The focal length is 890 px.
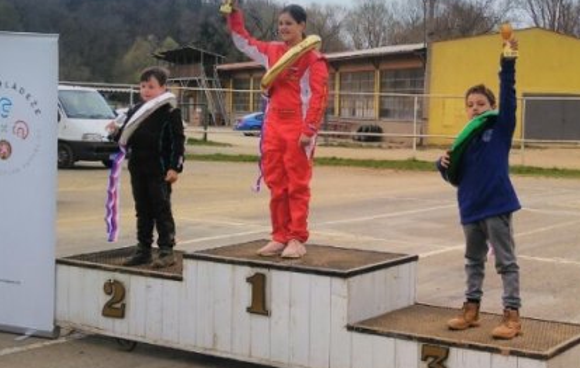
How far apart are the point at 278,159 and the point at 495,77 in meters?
34.6

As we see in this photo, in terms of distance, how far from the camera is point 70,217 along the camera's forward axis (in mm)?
14969

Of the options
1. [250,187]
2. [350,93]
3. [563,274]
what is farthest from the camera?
[350,93]

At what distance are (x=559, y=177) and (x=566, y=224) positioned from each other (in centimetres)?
1068

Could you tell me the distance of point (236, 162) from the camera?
28.6 m

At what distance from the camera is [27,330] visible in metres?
7.36

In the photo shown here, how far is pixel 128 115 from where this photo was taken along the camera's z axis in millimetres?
7441

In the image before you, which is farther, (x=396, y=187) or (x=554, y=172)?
(x=554, y=172)

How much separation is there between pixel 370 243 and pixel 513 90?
719 centimetres

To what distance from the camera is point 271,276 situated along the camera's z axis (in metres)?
6.11

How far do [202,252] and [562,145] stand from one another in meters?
27.9

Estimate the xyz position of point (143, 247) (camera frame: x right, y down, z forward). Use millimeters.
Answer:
(-1172, 513, 7314)

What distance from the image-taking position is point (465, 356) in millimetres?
5268

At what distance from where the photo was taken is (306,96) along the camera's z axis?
6788mm

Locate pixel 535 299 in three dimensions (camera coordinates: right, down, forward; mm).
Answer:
(2444, 1153, 8745)

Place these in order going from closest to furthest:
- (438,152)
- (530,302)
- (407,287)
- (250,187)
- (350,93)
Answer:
(407,287) < (530,302) < (250,187) < (438,152) < (350,93)

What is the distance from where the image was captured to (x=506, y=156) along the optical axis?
5685 mm

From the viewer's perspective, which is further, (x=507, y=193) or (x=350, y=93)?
(x=350, y=93)

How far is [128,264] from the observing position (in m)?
7.15

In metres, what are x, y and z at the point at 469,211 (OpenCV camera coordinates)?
(1.17, 0.18, 5.73)

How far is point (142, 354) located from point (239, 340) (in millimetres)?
977

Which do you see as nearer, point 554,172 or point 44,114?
point 44,114

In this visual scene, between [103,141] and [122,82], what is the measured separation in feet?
193
